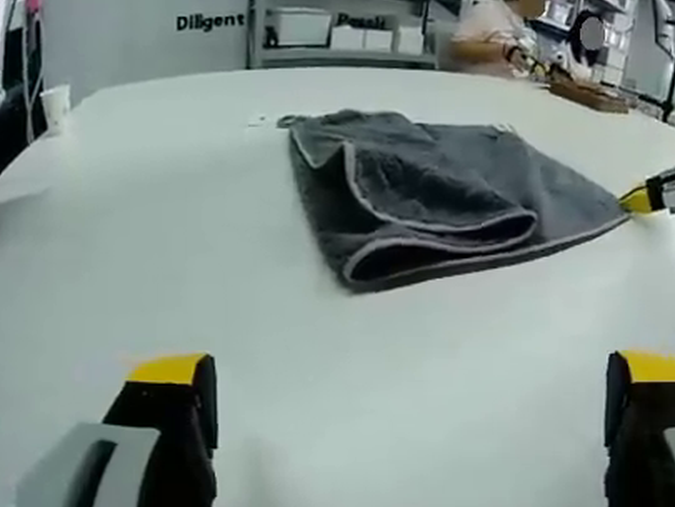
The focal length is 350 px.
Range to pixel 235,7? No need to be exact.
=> About 94 in
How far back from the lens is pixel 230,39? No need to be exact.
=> About 100 in
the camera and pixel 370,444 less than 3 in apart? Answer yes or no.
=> No
